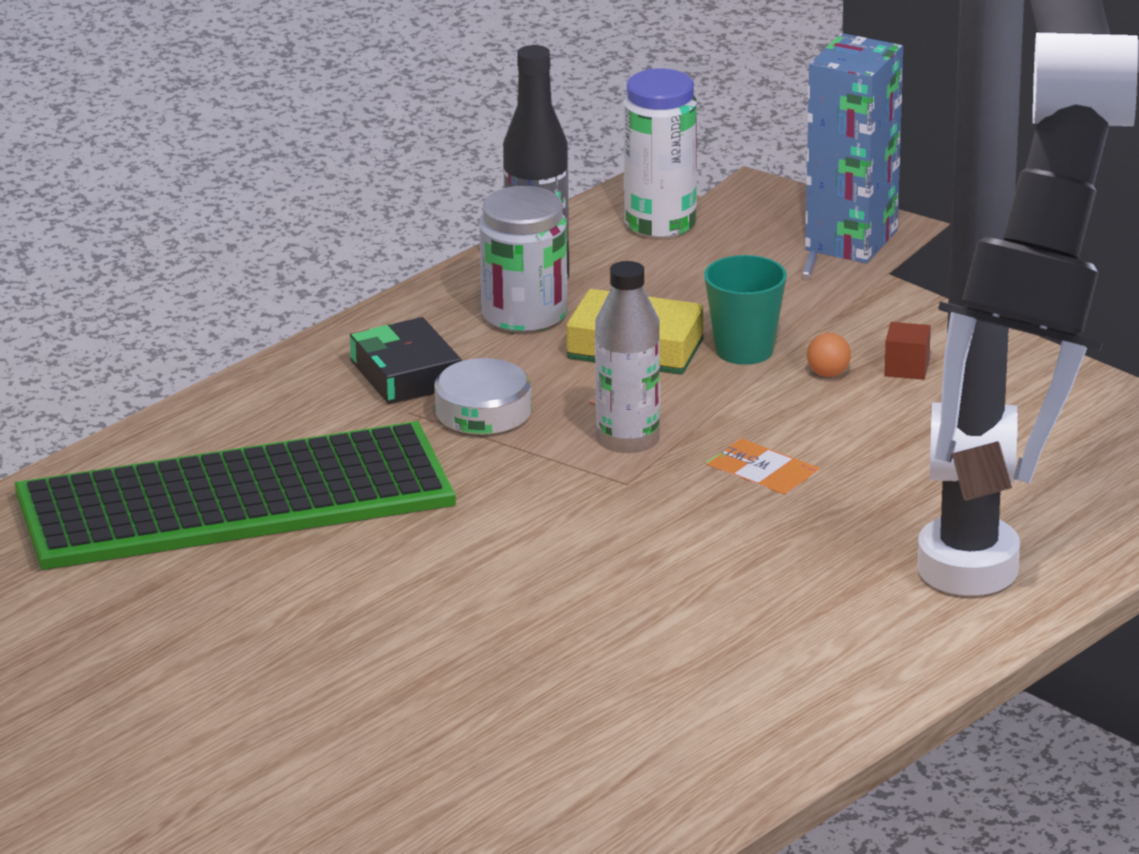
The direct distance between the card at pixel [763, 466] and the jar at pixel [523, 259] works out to 0.3 meters.
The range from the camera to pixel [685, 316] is 3.9 meters.
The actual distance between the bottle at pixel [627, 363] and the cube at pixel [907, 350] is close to 0.3 meters.
